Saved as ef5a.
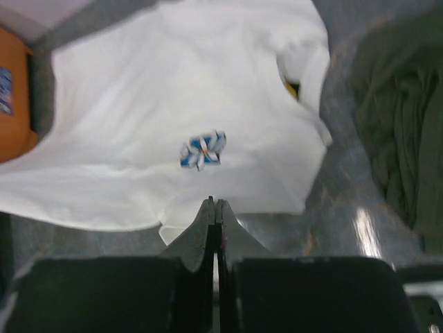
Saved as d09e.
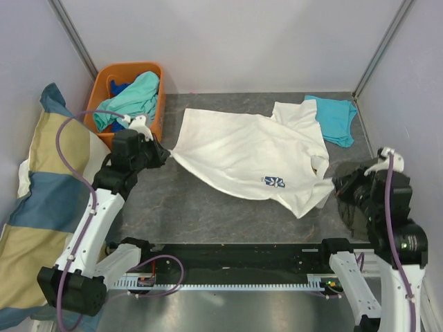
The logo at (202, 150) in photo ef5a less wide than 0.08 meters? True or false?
true

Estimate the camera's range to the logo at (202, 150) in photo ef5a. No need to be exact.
0.47 meters

